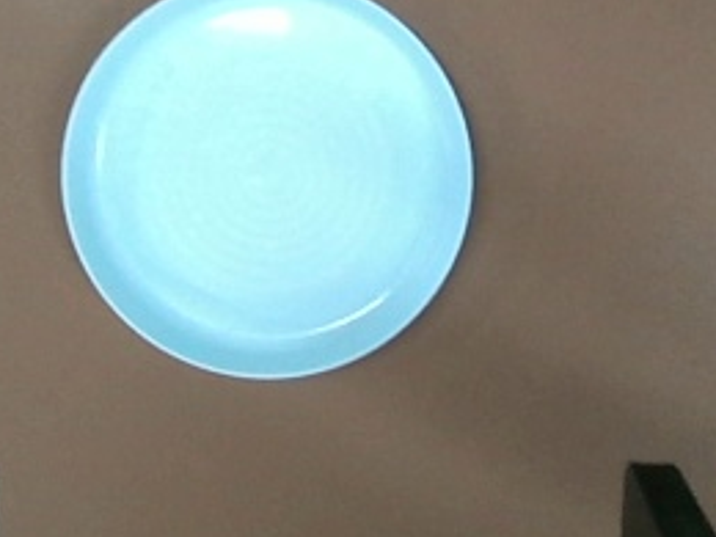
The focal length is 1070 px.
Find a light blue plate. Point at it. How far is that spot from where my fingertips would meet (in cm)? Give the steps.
Where the fingertips would meet: at (308, 522), depth: about 16.4 cm
Light blue plate: at (265, 161), depth: about 49.5 cm
Ahead = object depth - fingertip depth = 49.5 - 16.4 = 33.1 cm
Right of the fingertips: about -4.0 cm
Down from the fingertips: about -4.3 cm
Distance = sqrt(ahead^2 + right^2 + down^2) = sqrt(33.1^2 + (-4.0)^2 + (-4.3)^2) = 33.6 cm
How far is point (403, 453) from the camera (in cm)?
51.3
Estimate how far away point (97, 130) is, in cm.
48.5
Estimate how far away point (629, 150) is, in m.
0.504
